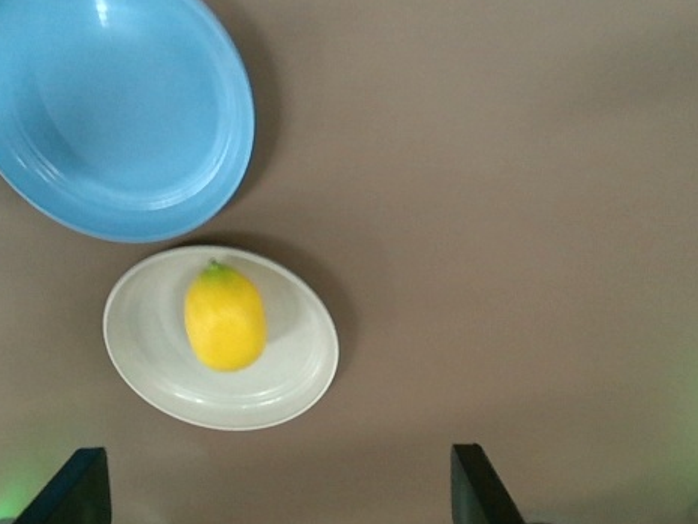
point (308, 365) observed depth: 0.493 m.
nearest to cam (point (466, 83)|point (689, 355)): Point (466, 83).
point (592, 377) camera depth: 0.511 m.
